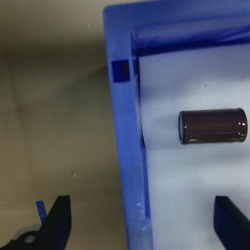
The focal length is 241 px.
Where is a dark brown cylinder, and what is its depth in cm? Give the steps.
Location: (212, 126)
Edges: (212, 109), (213, 143)
Apparent size = sqrt((213 - 212)^2 + (143 - 109)^2) = 34 px
Physical size: about 2.8 cm
Distance from the camera = focal length * physical size / apparent size = 241 * 2.8 / 34 = 19.8 cm
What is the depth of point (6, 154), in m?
0.275
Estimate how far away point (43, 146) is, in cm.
26.9
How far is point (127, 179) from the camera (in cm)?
12.0
